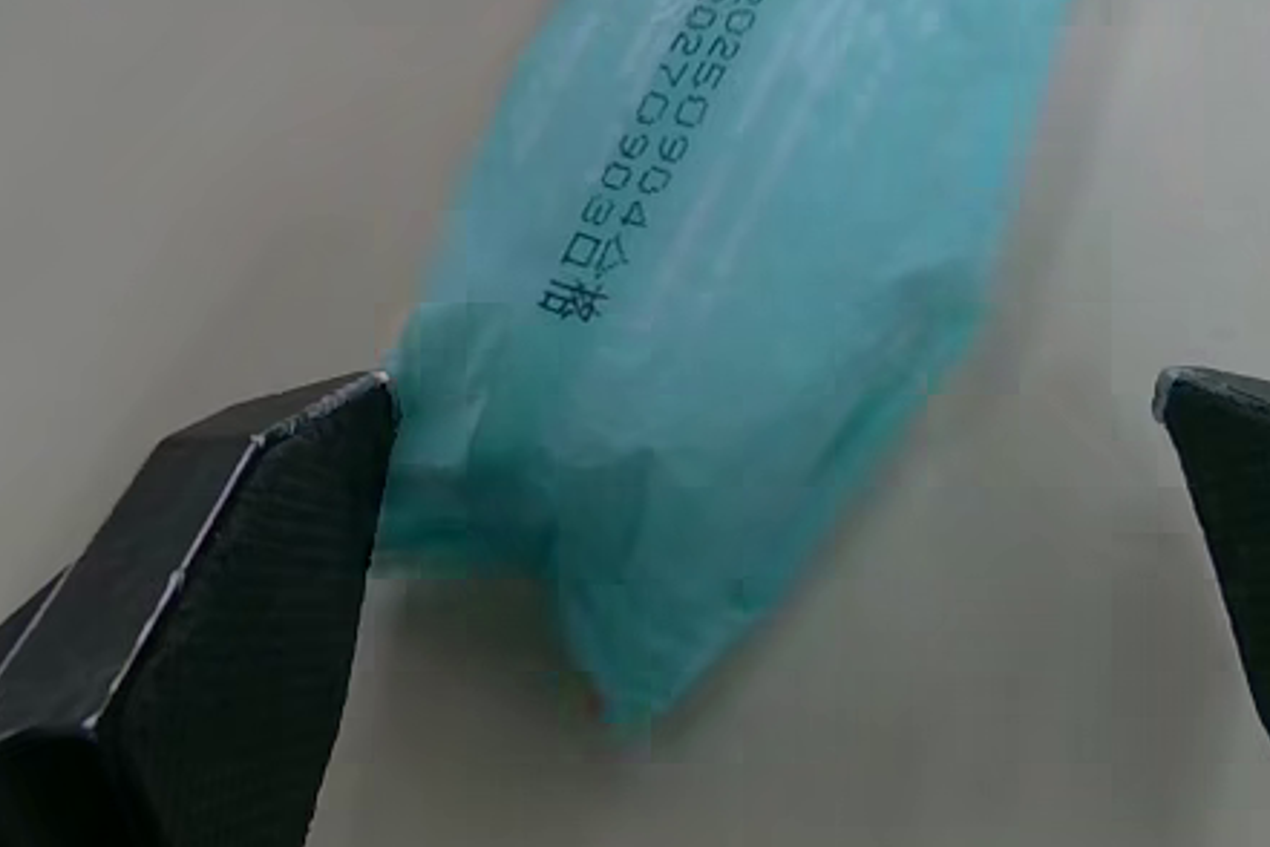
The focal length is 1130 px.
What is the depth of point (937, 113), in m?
0.11
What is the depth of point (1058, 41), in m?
0.13
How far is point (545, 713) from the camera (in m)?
0.10
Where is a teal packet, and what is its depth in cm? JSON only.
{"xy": [738, 197], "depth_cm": 10.5}
